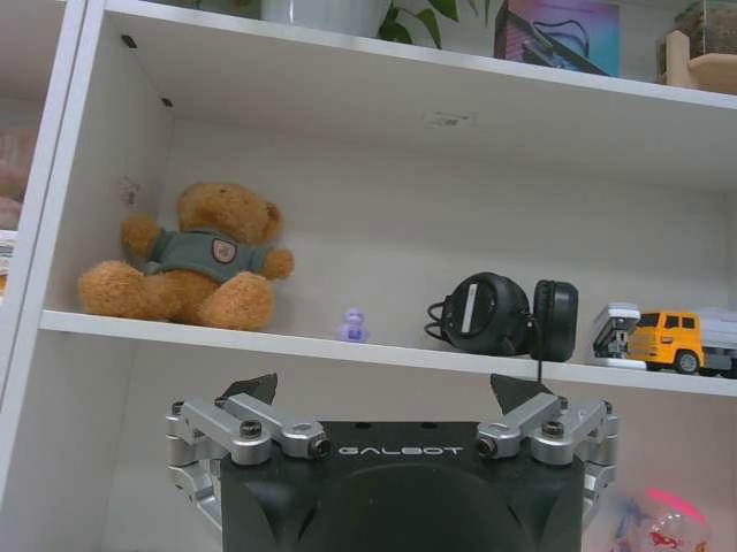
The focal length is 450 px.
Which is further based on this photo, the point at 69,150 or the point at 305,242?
the point at 305,242

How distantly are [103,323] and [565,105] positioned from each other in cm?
59.3

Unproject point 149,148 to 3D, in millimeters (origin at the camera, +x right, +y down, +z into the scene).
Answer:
(-304, -187, 641)

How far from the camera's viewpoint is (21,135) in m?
0.625

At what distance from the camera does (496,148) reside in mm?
708

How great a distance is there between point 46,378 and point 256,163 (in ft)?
1.375

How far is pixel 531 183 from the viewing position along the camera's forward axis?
2.504 feet

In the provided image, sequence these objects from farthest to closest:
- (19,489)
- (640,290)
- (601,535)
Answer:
1. (640,290)
2. (601,535)
3. (19,489)

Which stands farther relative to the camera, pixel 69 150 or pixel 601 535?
pixel 601 535

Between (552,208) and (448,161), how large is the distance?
19.4 cm

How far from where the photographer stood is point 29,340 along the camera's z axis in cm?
43.3

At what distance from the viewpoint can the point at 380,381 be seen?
0.690m

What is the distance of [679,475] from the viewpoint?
28.14 inches

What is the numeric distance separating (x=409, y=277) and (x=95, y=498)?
0.536 m

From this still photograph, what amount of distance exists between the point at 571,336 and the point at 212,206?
471 millimetres

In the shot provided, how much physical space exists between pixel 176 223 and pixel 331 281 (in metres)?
0.253

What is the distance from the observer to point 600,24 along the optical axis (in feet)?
2.026

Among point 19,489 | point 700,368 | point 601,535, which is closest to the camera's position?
point 19,489

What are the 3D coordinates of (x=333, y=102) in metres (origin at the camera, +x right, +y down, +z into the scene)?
(-0.040, -0.246, 0.624)

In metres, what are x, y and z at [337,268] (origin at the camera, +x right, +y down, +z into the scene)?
(-0.038, -0.018, 0.713)

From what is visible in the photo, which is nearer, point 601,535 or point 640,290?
point 601,535

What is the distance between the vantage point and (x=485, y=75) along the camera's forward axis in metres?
0.529

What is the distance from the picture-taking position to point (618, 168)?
0.731 metres
